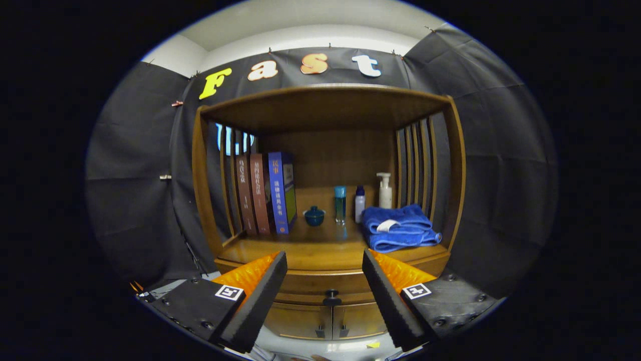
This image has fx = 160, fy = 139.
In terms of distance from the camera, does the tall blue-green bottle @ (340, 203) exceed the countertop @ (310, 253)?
Yes
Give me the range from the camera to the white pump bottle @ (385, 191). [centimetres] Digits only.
58.1
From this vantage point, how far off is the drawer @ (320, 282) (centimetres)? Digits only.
27.1
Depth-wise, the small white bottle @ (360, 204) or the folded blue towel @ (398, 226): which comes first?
folded blue towel
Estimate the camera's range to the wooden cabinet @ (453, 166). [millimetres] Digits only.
278
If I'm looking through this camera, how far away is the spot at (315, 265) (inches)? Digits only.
11.9
